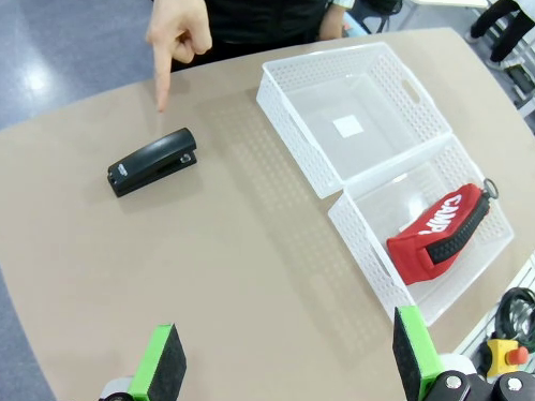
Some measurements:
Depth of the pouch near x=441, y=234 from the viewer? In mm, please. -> around 486 mm
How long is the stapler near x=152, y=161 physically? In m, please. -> around 0.12 m
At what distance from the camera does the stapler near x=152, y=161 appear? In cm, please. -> around 46 cm
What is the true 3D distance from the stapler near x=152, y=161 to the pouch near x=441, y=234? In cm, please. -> around 39 cm
